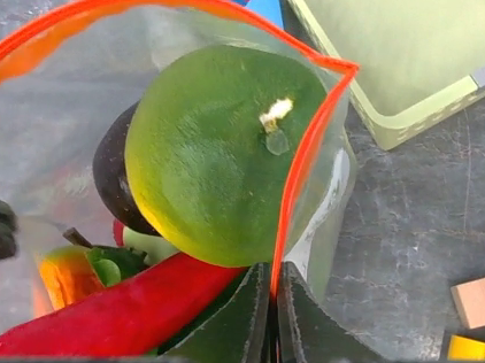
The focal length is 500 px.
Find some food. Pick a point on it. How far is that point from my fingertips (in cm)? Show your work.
Where the fingertips would meet: at (273, 271), depth: about 15.0 cm
Food: at (229, 105), depth: about 14.3 cm
Ahead = object depth - fingertip depth = 14.3 - 15.0 = -0.7 cm
Right of the fingertips: about -1.3 cm
Down from the fingertips: about -4.9 cm
Distance = sqrt(ahead^2 + right^2 + down^2) = sqrt((-0.7)^2 + (-1.3)^2 + (-4.9)^2) = 5.1 cm
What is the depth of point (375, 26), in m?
0.406
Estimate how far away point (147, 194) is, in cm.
14.5
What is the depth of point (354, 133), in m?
0.395
